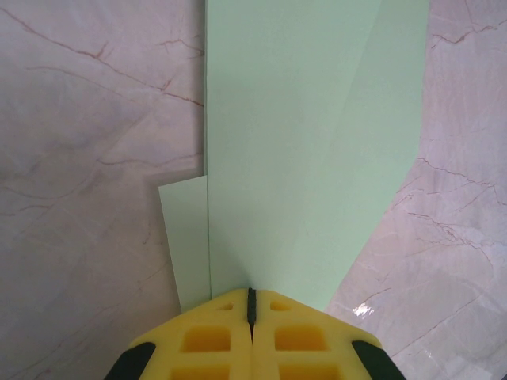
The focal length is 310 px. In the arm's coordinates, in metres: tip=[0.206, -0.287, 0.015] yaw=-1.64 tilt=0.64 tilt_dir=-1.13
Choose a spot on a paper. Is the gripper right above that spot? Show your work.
Paper: at (184, 199)
Spot straight below the gripper: (246, 304)
Gap right in the image ≈ -0.018 m
Gap up in the image ≈ 0.035 m
Image right, in the arm's axes = (cos(yaw), sin(yaw)) = (cos(-1.64), sin(-1.64)) = (-0.069, -0.998)
Image up, in the arm's axes = (-sin(yaw), cos(yaw)) = (0.998, -0.069)
Move = gap right × image right + gap up × image up = -0.018 × (-0.069, -0.998) + 0.035 × (0.998, -0.069) = (0.036, 0.016) m
Goal = tip + move = (0.206, -0.287) + (0.036, 0.016) = (0.242, -0.271) m
Length of the move = √(0.036² + 0.016²) = 0.039 m
Lined up (within 0.02 m)? 0.039 ≥ 0.02, so no
